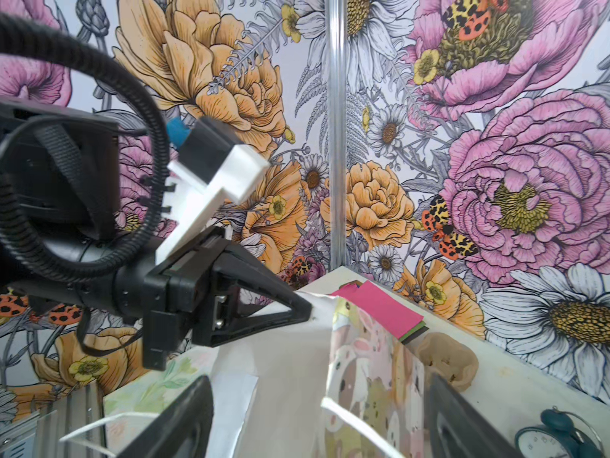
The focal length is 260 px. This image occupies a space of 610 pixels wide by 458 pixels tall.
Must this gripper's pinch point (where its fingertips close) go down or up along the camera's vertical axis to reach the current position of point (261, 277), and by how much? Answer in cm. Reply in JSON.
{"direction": "up", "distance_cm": 2.1}

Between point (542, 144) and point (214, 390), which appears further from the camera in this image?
point (542, 144)

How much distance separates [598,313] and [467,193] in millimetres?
299

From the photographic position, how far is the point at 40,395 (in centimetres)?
51.7

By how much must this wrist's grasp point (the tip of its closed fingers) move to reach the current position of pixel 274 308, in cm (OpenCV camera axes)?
(-2.9, 0.6, 11.5)

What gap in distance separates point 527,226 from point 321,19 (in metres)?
0.67

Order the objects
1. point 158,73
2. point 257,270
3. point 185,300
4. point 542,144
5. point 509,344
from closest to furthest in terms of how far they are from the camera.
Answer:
point 185,300, point 257,270, point 542,144, point 158,73, point 509,344

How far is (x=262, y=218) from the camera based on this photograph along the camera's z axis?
2.372 ft

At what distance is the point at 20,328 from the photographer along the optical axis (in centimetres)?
47.7

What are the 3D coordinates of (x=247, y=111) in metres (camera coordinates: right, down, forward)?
(-0.134, -0.257, 0.627)

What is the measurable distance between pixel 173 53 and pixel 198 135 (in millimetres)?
481

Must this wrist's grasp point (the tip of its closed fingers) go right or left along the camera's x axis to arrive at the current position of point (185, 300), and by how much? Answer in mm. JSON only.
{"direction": "left", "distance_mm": 74}

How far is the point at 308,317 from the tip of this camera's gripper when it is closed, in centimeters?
10.7

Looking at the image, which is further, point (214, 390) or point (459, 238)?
point (459, 238)

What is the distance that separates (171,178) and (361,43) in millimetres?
697

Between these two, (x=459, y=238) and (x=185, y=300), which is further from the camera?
(x=459, y=238)

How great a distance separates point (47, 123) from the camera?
0.15 metres

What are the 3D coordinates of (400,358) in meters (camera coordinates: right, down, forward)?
(0.085, 0.107, 0.216)

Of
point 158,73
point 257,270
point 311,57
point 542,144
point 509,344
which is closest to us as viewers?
point 257,270

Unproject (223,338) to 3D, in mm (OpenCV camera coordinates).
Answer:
(-61, 78, 194)

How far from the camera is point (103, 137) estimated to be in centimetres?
17.4

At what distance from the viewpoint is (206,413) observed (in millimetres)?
85

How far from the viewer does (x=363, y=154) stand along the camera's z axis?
764 mm

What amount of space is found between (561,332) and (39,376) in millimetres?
1023

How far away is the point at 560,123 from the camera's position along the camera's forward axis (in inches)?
16.36

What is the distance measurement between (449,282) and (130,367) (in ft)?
2.63

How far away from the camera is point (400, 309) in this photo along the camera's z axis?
581 millimetres
